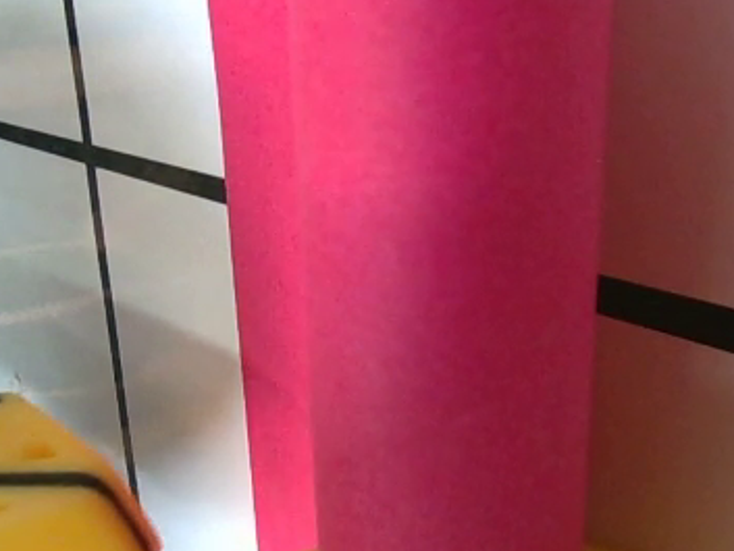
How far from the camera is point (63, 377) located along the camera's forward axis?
0.645ft

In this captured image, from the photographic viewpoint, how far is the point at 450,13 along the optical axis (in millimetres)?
41

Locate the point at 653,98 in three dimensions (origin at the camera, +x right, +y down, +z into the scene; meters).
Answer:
(0.025, -0.015, 0.069)

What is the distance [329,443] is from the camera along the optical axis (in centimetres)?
5.2

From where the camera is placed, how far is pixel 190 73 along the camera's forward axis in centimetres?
12.4

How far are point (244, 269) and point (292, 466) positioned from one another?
3.1cm

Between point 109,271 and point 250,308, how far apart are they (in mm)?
49

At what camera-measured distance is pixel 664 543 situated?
0.08m

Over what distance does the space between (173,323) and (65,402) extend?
0.07 m

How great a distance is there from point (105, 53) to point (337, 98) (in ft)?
0.36

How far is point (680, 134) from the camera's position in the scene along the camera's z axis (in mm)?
68

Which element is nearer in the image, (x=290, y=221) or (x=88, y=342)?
(x=290, y=221)

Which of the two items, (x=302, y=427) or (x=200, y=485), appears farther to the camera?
(x=200, y=485)

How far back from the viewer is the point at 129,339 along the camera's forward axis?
0.536ft

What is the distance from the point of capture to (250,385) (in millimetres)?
132

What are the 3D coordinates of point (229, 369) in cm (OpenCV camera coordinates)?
(-2.2, 1.5, 13.6)

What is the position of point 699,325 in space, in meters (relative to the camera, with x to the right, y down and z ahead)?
(0.030, 0.004, 0.071)

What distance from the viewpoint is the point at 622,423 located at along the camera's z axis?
8.0cm

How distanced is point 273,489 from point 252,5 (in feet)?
0.24

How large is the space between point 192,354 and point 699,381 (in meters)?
0.09

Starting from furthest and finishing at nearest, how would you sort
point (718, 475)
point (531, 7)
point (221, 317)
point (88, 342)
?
point (88, 342), point (221, 317), point (718, 475), point (531, 7)

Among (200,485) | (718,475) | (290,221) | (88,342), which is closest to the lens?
(718,475)

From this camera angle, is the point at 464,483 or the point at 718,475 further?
the point at 718,475
